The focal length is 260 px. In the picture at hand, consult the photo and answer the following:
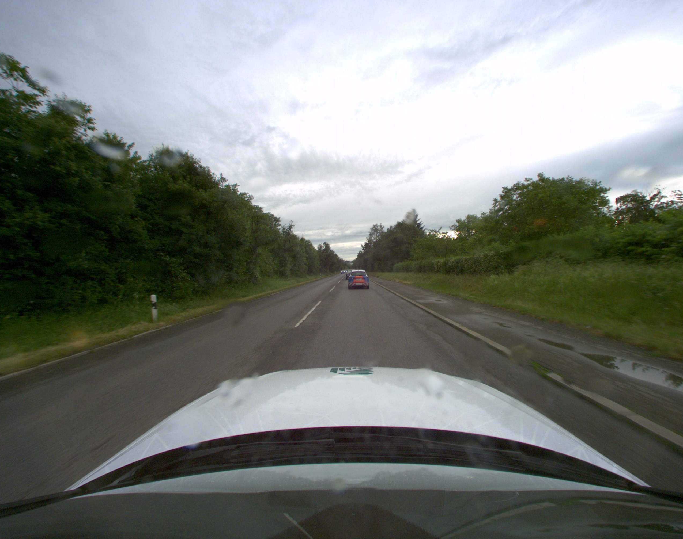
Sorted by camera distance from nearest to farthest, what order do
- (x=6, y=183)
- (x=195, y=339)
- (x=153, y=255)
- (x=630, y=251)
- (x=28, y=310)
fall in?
1. (x=195, y=339)
2. (x=6, y=183)
3. (x=28, y=310)
4. (x=630, y=251)
5. (x=153, y=255)

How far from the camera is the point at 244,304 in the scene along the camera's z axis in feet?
46.2

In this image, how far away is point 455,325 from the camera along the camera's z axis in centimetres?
669

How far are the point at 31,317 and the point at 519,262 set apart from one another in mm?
22747

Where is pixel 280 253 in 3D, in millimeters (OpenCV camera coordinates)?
(-8594, -2244, 37029)

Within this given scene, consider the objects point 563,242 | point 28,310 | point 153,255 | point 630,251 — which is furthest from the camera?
point 153,255

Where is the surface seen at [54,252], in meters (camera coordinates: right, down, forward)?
(-10.13, -0.61, 9.48)

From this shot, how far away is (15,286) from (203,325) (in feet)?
19.0

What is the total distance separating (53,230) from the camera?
28.4 ft

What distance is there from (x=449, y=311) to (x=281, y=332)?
546cm

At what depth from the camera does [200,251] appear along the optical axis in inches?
588

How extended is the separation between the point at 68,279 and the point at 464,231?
3713 cm

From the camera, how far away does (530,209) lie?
2017 cm

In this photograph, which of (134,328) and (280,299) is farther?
(280,299)

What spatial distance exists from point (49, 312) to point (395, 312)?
12.2 m

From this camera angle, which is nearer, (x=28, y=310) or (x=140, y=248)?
(x=28, y=310)

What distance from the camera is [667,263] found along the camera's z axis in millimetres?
8201

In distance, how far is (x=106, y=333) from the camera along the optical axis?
7.70 meters

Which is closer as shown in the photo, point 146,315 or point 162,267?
point 146,315

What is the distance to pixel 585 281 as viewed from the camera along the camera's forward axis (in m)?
9.02

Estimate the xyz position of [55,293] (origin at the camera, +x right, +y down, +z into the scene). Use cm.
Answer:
(-967, 80, 906)

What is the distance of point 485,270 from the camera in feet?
56.0

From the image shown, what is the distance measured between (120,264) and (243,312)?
653 cm
